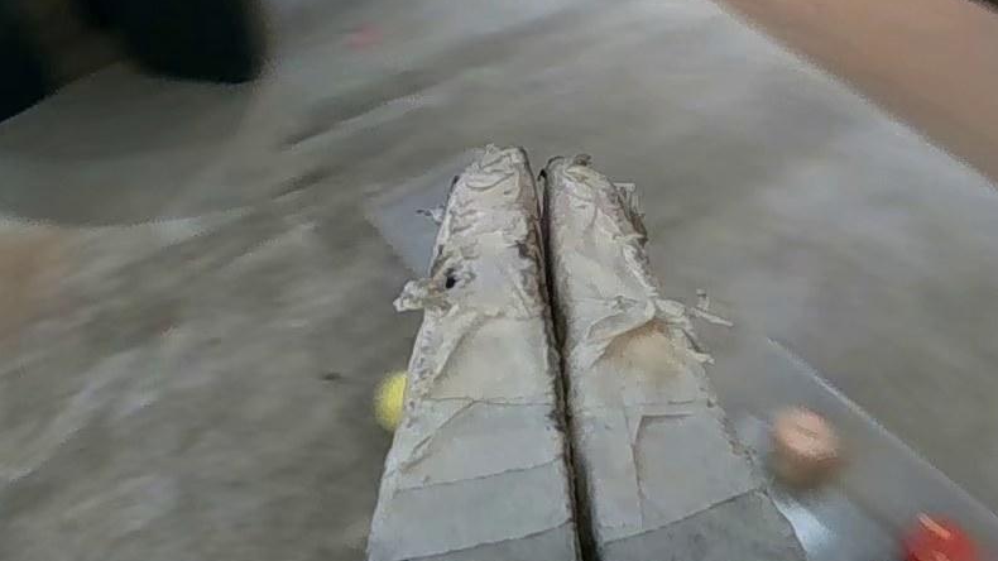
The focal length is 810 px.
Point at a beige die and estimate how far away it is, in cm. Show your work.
Location: (805, 446)
Endpoints: (804, 407), (804, 490)
Span in the image = 490 - 407 = 83 px
Actual span ≈ 7.4 cm
Distance from the camera = focal length × actual span / span in the image = 810 × 7.4 / 83 = 72.2 cm
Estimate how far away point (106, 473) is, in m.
0.84
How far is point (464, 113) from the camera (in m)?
1.17
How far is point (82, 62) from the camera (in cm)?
139.8
